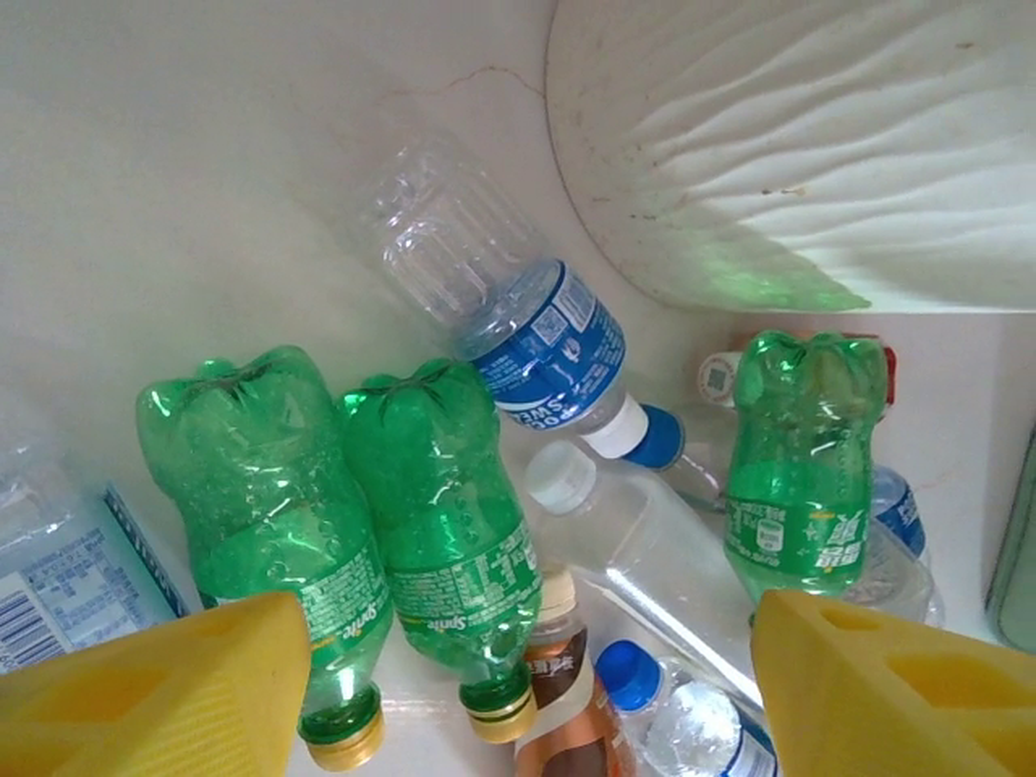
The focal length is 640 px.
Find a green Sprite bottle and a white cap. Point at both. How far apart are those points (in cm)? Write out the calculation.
Green Sprite bottle: at (806, 397), depth ≈ 26.7 cm
White cap: at (559, 473), depth ≈ 28.4 cm
Gap across the image ≈ 10.9 cm
Depth gap = 28.4 - 26.7 = 1.7 cm
Straight-line distance = √(gap across the image² + depth gap²) = √(10.9² + 1.7²) = 11.0 cm
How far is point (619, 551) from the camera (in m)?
0.28
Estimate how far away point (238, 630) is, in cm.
7.9
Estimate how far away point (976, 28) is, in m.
0.16
